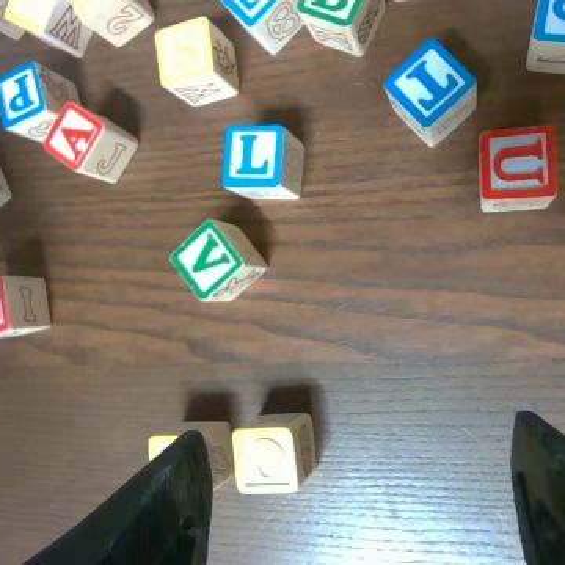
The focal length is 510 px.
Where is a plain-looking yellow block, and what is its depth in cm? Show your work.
Location: (273, 444)
Edges: (234, 457), (314, 451)
Size in pixels = √((314 − 234)² + (457 − 451)²) = 80 px
True size ≈ 3.8 cm
Distance = focal length × true size ÷ size in pixels = 510 × 3.8 ÷ 80 = 24.2 cm
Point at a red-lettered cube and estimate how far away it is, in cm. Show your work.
Location: (8, 298)
Edges: (2, 276), (10, 337)
Size in pixels = √((10 − 2)² + (337 − 276)²) = 62 px
True size ≈ 3.4 cm
Distance = focal length × true size ÷ size in pixels = 510 × 3.4 ÷ 62 = 28.0 cm
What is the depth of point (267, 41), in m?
0.260
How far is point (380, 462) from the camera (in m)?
0.251
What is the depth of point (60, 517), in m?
0.295
